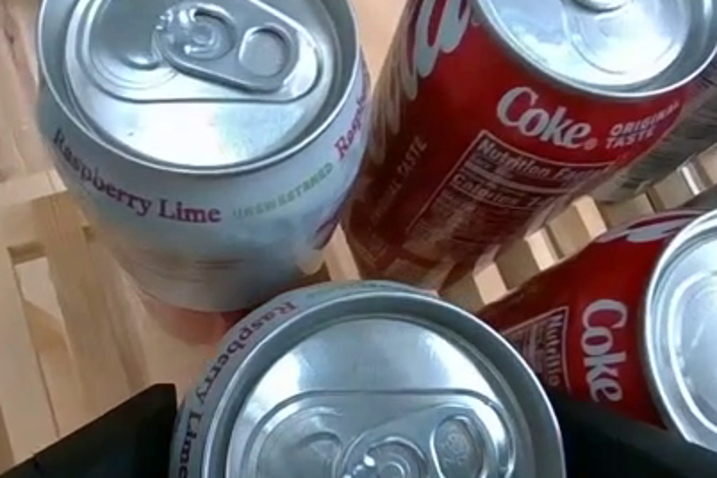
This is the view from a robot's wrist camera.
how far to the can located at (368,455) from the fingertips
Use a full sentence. The can located at (368,455) sits 2.5 cm from the gripper's fingertips.
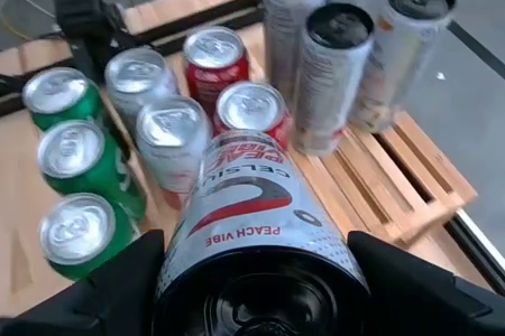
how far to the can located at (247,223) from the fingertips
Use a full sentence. The can located at (247,223) sits 2.5 cm from the gripper's fingertips.
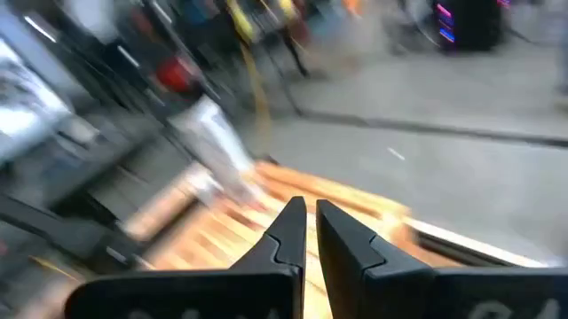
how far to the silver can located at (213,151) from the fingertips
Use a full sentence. The silver can located at (213,151) sits 27.4 cm from the gripper's fingertips.
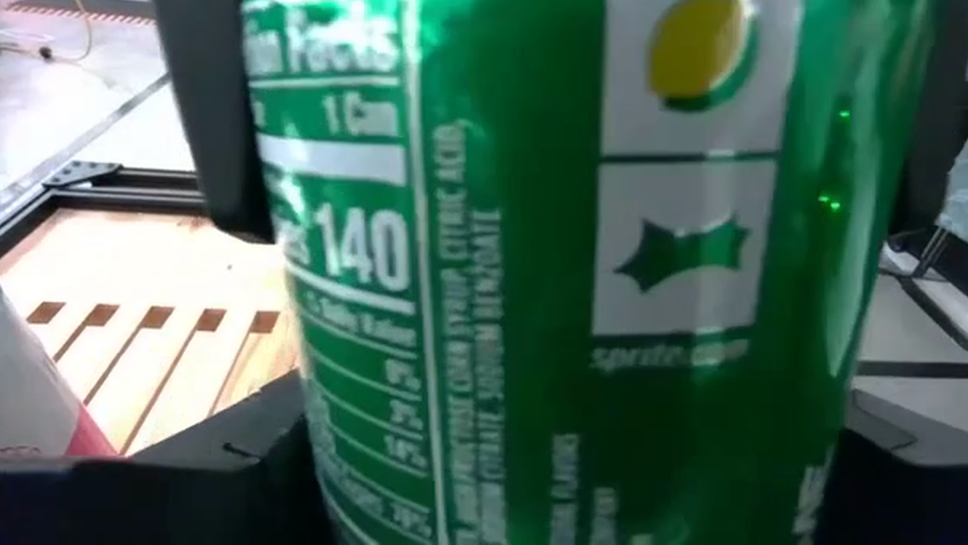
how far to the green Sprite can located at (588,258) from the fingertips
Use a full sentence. The green Sprite can located at (588,258) sits 6.6 cm from the gripper's fingertips.
